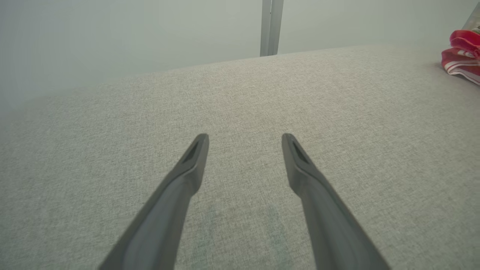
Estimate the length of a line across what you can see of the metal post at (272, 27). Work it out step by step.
Actual span ≈ 6.9 cm
Edges: (261, 27), (280, 28)
Apparent span = √((280 − 261)² + (28 − 27)²) = 19 px
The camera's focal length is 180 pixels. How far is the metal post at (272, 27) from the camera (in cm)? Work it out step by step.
Distance from the camera = focal length × actual span / apparent span = 180 × 6.9 / 19 = 65.4 cm
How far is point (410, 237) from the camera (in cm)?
12.7
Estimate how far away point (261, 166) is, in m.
0.168
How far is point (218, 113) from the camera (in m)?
0.223
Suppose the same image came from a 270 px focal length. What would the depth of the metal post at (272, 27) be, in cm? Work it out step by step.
Distance from the camera = focal length × actual span / apparent span = 270 × 6.9 / 19 = 98.1 cm
